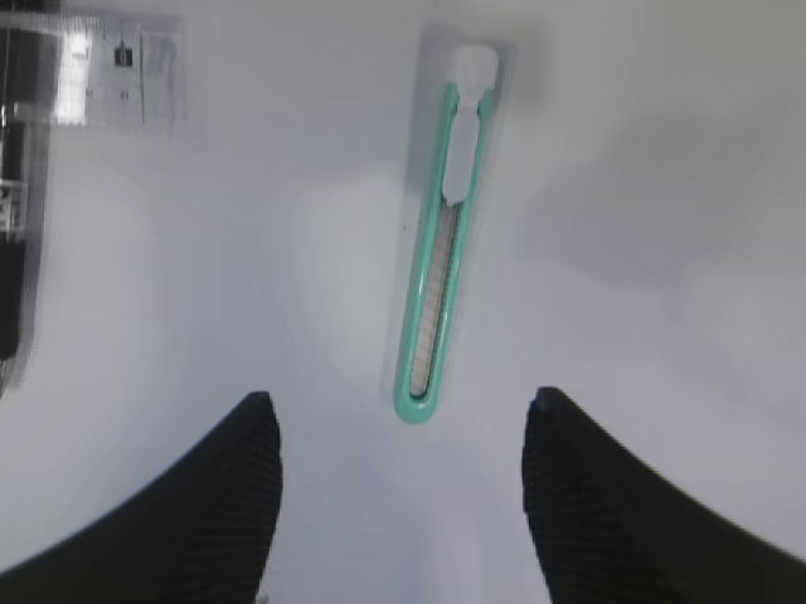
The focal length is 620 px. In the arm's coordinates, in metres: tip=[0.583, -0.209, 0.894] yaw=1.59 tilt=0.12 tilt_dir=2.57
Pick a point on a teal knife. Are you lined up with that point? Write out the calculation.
Teal knife: pixel (435, 264)
Spot straight below the gripper: (374, 260)
Offset right in the picture ≈ 0.021 m
Offset up in the picture ≈ 0.000 m
Picture right, in the arm's axes = (cos(yaw), sin(yaw)) = (cos(1.59), sin(1.59)) = (-0.019, 1.000)
Picture up, in the arm's axes = (-sin(yaw), cos(yaw)) = (-1.000, -0.019)
Move = offset right · picture right + offset up · picture up = 0.021 · (-0.019, 1.000) + 0.000 · (-1.000, -0.019) = (0.000, 0.021) m
New position = tip + move = (0.583, -0.209) + (0.000, 0.021) = (0.583, -0.188) m
Distance to move = √(0.000² + 0.021²) = 0.021 m
Lined up (within 0.02 m)? 0.021 ≥ 0.02, so no
